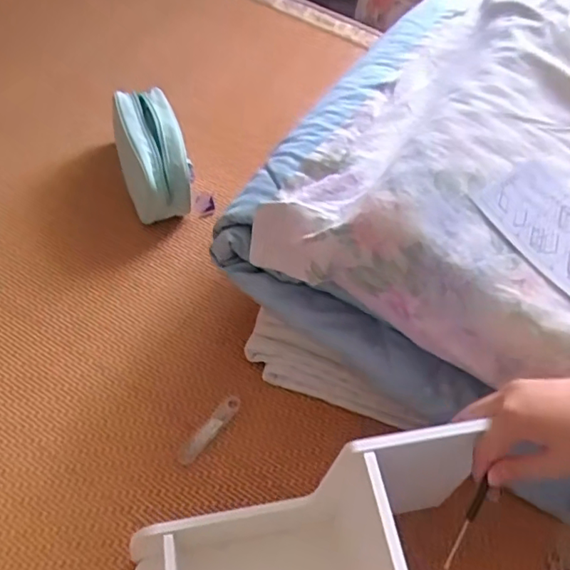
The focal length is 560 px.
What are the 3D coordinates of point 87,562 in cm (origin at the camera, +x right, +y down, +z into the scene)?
(-18.1, 25.5, 51.6)

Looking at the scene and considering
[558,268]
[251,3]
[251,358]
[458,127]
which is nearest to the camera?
[558,268]

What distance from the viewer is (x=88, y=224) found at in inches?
28.79

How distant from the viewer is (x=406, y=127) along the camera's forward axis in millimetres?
581

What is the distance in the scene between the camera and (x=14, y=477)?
54.7cm

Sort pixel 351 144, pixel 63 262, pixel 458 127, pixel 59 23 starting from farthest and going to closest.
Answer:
pixel 59 23
pixel 63 262
pixel 351 144
pixel 458 127

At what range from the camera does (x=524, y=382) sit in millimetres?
387

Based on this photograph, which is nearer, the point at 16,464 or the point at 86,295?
the point at 16,464

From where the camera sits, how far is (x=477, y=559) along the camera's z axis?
533mm

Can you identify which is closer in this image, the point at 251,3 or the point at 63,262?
the point at 63,262

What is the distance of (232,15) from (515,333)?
2.821 ft

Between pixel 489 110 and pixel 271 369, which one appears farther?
pixel 271 369

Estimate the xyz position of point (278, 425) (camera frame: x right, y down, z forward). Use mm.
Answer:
(-7, 151, 603)

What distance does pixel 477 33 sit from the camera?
66.4 cm

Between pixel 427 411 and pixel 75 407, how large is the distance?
36.3cm

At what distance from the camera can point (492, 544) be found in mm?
538

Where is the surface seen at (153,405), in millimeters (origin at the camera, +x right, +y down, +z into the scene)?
(-141, 129, 601)

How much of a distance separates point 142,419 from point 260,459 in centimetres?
13.2

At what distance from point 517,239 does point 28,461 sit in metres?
0.505

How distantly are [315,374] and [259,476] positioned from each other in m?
0.120

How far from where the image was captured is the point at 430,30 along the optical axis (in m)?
0.705

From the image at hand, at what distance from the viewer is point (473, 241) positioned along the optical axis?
1.497ft

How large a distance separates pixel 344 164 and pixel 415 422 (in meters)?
0.282
